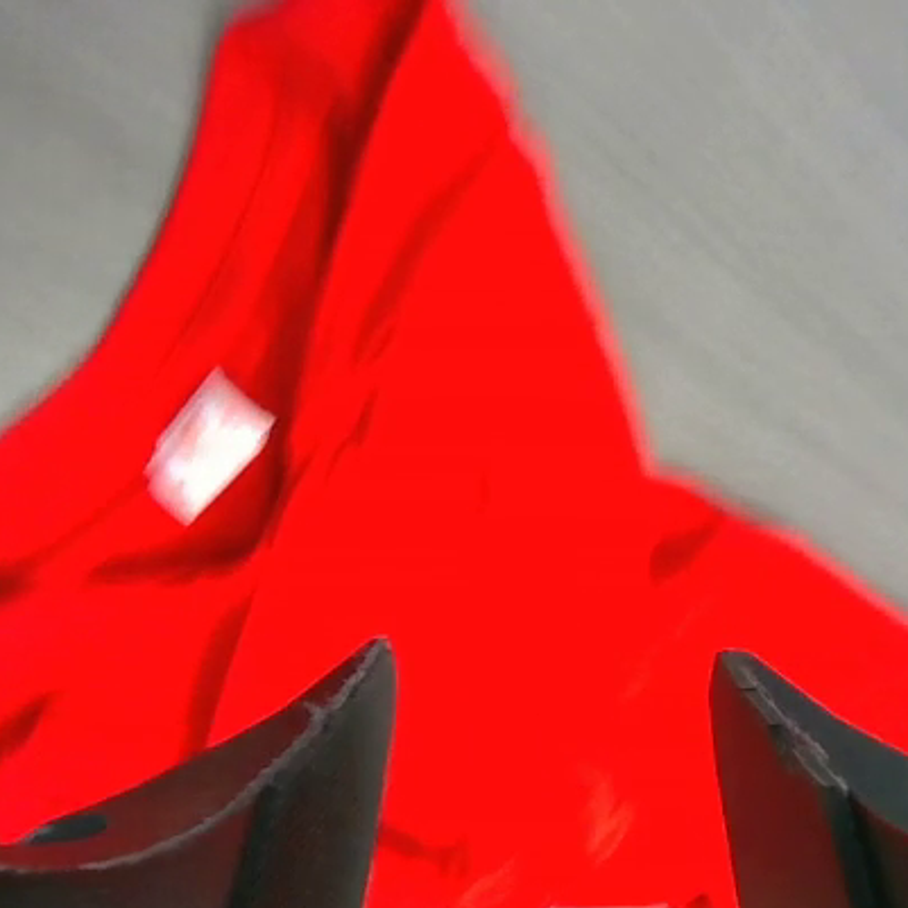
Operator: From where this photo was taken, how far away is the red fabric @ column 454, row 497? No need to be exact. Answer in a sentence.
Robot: The estimated depth of the red fabric from the camera is 279 millimeters.
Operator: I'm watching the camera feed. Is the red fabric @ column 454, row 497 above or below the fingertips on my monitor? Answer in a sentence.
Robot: In the picture, the red fabric @ column 454, row 497 is above the fingertips.
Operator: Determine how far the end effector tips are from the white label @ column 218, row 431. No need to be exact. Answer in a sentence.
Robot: Measured at the fingertips, my distance to the white label @ column 218, row 431 is 131 millimeters.
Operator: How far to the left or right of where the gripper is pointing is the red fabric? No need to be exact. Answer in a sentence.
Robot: Lining my fingers up with the red fabric takes a sideways move of 35 millimeters left.
